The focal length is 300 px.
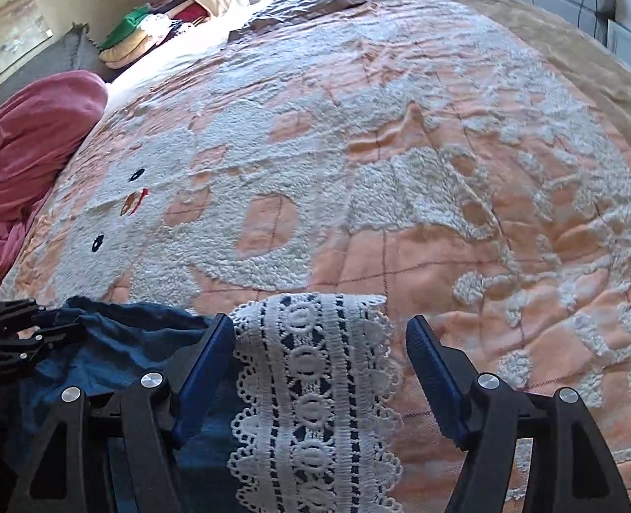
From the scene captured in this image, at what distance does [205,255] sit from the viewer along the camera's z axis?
21.9 cm

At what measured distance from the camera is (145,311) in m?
0.182

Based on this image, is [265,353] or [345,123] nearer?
[265,353]

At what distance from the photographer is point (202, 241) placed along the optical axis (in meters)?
0.228

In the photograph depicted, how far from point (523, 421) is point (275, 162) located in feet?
0.815

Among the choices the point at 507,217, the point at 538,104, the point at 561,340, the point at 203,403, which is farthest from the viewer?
the point at 538,104

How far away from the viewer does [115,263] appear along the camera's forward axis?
255mm

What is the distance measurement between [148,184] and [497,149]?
1.186 feet

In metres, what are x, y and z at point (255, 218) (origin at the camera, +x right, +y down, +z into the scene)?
(-0.044, -0.028, 0.221)

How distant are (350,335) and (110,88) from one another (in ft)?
5.835

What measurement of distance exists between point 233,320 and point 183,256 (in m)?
0.125

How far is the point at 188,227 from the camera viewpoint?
244mm

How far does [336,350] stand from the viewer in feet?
0.360

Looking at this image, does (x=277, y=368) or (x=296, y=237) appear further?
(x=296, y=237)

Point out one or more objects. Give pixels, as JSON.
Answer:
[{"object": "pink blanket", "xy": [3, 156]}, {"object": "white lace hem", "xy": [318, 393]}]

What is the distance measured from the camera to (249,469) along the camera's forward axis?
0.324 ft

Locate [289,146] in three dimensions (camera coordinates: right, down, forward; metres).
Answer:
(-0.023, -0.097, 0.256)

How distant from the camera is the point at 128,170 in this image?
38.6cm
